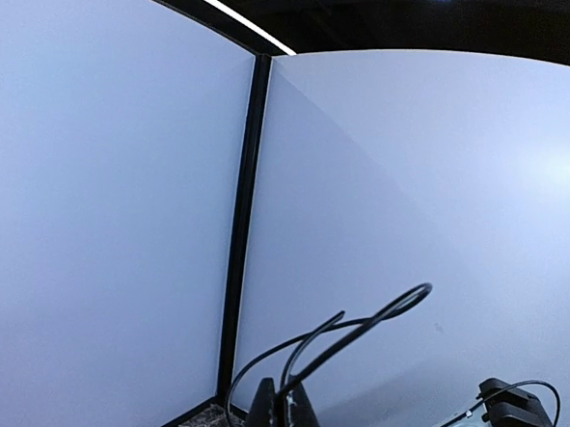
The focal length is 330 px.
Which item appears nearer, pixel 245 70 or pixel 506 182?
pixel 506 182

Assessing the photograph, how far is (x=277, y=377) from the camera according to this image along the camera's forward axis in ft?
2.574

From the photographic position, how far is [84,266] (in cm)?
48.8

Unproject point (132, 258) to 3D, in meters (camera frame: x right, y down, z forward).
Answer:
(-0.286, 0.085, 0.574)

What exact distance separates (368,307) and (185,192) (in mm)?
454

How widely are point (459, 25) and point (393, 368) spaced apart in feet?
9.124

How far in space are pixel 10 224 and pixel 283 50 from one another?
10.397ft

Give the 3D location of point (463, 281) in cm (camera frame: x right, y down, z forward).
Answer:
(34.0, 12.9, 55.8)

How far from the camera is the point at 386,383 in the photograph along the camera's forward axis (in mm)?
637

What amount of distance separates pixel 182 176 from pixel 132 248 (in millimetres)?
178

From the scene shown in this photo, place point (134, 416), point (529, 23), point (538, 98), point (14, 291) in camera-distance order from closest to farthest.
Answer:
1. point (14, 291)
2. point (538, 98)
3. point (134, 416)
4. point (529, 23)

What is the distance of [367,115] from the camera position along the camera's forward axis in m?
0.653

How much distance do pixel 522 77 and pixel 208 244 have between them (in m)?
0.759

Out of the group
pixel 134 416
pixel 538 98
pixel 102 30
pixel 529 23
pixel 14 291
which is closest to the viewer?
pixel 14 291

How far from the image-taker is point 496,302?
52.3 cm

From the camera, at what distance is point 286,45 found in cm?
309.5

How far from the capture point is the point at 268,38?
289.1cm

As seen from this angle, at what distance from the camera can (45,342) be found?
42.7cm

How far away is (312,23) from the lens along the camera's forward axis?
9.417ft

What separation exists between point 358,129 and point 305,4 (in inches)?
90.56

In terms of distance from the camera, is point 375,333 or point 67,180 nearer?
point 67,180

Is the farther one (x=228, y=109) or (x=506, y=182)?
(x=228, y=109)

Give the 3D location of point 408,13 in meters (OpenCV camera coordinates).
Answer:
(1.069, -1.710, 2.343)
